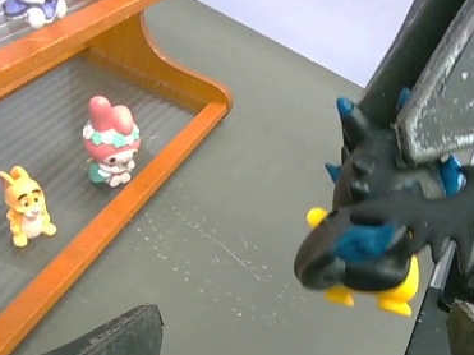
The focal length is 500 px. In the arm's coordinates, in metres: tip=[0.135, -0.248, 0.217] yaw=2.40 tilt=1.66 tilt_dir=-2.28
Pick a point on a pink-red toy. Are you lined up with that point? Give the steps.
Pink-red toy: pixel (109, 133)
Going straight down, the gripper lands at: (302, 316)
Gap right in the picture: about -0.119 m
Gap up in the picture: about 0.241 m
Picture right, in the arm's axes = (cos(yaw), sin(yaw)) = (cos(2.40), sin(2.40)) = (-0.737, 0.675)
Picture up, in the arm's axes = (-sin(yaw), cos(yaw)) = (-0.675, -0.737)
Move = gap right * picture right + gap up * picture up = -0.119 * (-0.737, 0.675) + 0.241 * (-0.675, -0.737) = (-0.075, -0.258) m
Target = tip + move = (0.135, -0.248) + (-0.075, -0.258) = (0.060, -0.506) m
Distance to move = sqrt((-0.075)^2 + (-0.258)^2) = 0.269 m
Lined up (within 0.02 m)? 0.269 >= 0.02, so no
